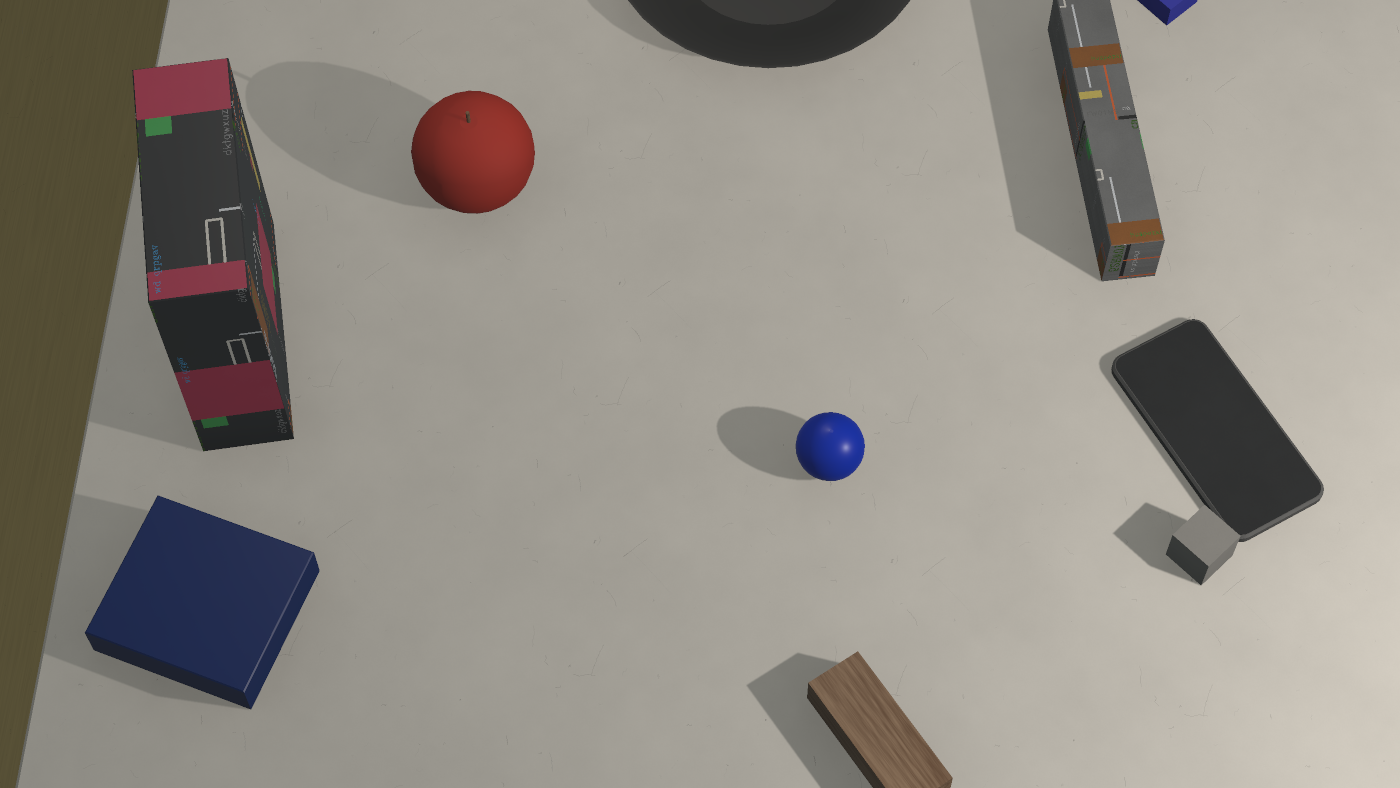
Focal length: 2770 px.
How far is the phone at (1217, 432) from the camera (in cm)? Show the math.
True span: about 14.5 cm
Opposite edges: (1149, 339), (1282, 520)
Apparent span = sqrt((1282 - 1149)^2 + (520 - 339)^2) = 225 px
Depth = focal length * true span / apparent span = 2770 * 14.5 / 225 = 178.5 cm
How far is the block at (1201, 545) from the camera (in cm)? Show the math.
True span: about 3.7 cm
Opposite edges: (1181, 566), (1224, 523)
Apparent span = sqrt((1224 - 1181)^2 + (566 - 523)^2) = 61 px
Depth = focal length * true span / apparent span = 2770 * 3.7 / 61 = 168.0 cm
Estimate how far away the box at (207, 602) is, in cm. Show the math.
True span: about 11.0 cm
Opposite edges: (118, 569), (288, 633)
Apparent span = sqrt((288 - 118)^2 + (633 - 569)^2) = 182 px
Depth = focal length * true span / apparent span = 2770 * 11.0 / 182 = 167.4 cm
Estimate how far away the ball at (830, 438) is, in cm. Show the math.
True span: about 4.2 cm
Opposite edges: (830, 412), (830, 480)
Apparent span = 480 - 412 = 68 px
Depth = focal length * true span / apparent span = 2770 * 4.2 / 68 = 171.1 cm
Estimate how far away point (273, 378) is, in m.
1.667
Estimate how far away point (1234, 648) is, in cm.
167.4
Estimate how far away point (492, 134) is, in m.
1.760
